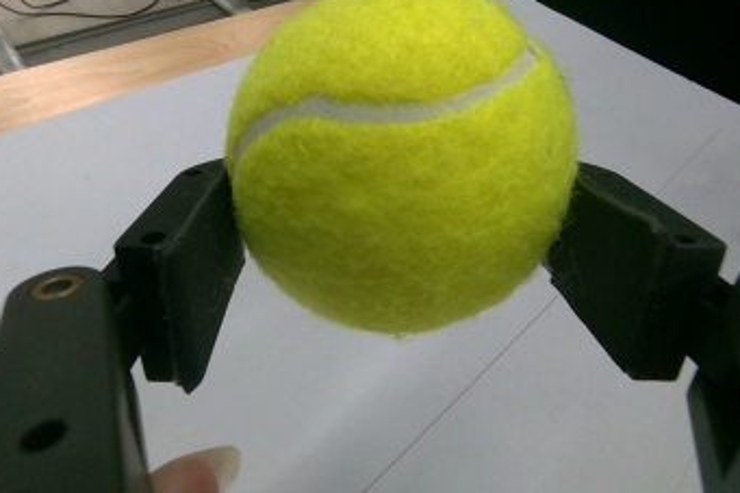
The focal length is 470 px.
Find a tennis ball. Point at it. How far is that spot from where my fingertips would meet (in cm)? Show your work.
Where the fingertips would meet: pixel (382, 212), depth ~ 10.8 cm
Tennis ball: pixel (402, 144), depth ~ 5.9 cm
Forward = object depth - fingertip depth = 5.9 - 10.8 = -4.9 cm
Right of the fingertips ~ 0.0 cm
Down from the fingertips ~ -0.6 cm
Straight-line distance = sqrt(forward**2 + right**2 + down**2) = sqrt((-4.9)**2 + 0.0**2 + (-0.6)**2) = 4.9 cm
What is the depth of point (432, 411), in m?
0.216
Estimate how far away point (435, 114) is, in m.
0.059
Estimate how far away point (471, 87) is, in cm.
6.0
